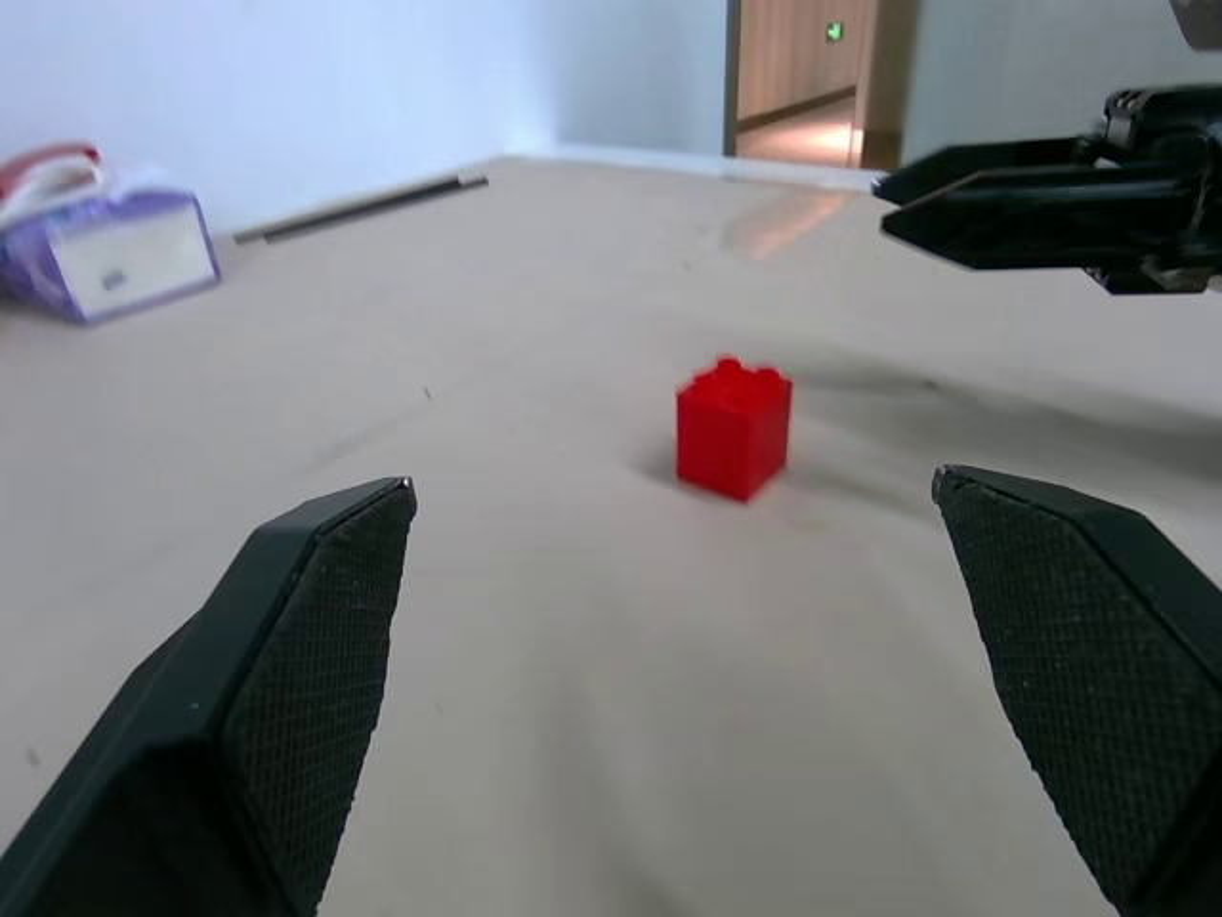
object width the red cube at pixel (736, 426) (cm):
4
